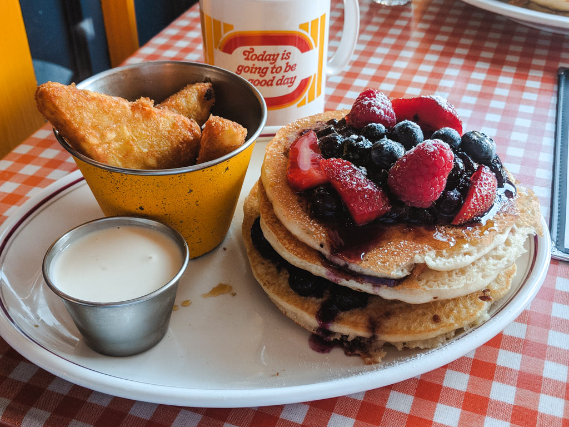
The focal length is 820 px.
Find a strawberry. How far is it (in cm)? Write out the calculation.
Pixel: (356, 190)
Edge pixels: (326, 159), (379, 216)
Size in the image = sqrt((379 - 326)^2 + (216 - 159)^2) = 78 px
Real size ≈ 3.4 cm
Depth = focal length * real size / size in the image = 820 * 3.4 / 78 = 35.7 cm
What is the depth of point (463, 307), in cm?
35.9
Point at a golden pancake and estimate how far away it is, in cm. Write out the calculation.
Pixel: (391, 237)
Edge pixels: (265, 189), (539, 228)
Size in the image = sqrt((539 - 265)^2 + (228 - 189)^2) = 277 px
Real size ≈ 12.0 cm
Depth = focal length * real size / size in the image = 820 * 12.0 / 277 = 35.5 cm
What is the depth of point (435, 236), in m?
0.356
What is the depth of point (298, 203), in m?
0.371
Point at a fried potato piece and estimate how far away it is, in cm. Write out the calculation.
Pixel: (119, 128)
Edge pixels: (36, 102), (196, 152)
Size in the image = sqrt((196 - 36)^2 + (152 - 102)^2) = 168 px
Real size ≈ 7.7 cm
Depth = focal length * real size / size in the image = 820 * 7.7 / 168 = 37.6 cm
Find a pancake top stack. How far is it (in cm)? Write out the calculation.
Pixel: (386, 223)
Edge pixels: (243, 228), (539, 219)
Size in the image = sqrt((539 - 243)^2 + (228 - 219)^2) = 296 px
Real size ≈ 13.1 cm
Depth = focal length * real size / size in the image = 820 * 13.1 / 296 = 36.3 cm
